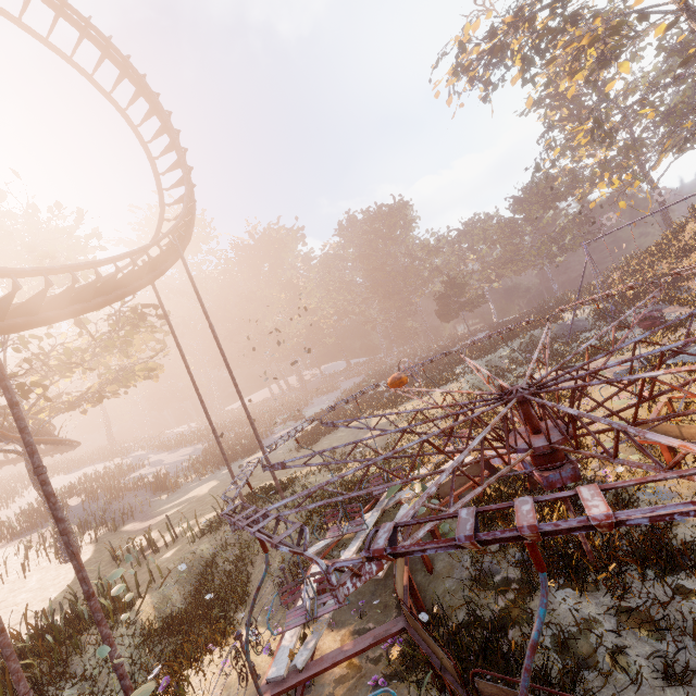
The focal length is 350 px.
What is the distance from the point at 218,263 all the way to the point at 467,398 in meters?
66.2

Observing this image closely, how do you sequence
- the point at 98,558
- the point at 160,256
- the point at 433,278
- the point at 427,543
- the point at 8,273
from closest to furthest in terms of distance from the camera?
the point at 427,543 → the point at 8,273 → the point at 160,256 → the point at 98,558 → the point at 433,278

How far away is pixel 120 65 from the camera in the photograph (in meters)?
15.6

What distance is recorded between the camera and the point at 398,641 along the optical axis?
6.40 meters

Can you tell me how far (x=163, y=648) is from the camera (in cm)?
905

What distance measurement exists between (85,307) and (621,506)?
47.2 ft

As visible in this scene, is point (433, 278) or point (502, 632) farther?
point (433, 278)

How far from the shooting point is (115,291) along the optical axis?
38.6 ft

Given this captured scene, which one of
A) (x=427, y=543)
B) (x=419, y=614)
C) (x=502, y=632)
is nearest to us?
(x=427, y=543)

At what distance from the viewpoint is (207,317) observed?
14.0m

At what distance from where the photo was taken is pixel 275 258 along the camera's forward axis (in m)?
65.8

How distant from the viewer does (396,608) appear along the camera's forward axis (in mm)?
7891

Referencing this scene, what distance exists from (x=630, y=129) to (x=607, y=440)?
5541 cm

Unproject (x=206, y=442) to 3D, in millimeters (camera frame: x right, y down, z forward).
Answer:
(-17268, 11446, 42344)

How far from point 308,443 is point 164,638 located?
14.8 meters

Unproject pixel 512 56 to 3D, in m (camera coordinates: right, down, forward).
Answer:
(11.95, -21.17, 25.23)

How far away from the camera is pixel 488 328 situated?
1969 inches

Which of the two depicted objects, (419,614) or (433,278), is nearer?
(419,614)

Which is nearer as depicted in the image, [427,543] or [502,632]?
[427,543]

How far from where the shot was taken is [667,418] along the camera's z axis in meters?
4.15

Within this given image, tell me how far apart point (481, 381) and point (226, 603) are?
56.8 feet

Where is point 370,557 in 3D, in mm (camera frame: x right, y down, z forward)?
(135, 1263, 2100)

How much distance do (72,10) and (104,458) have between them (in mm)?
43945
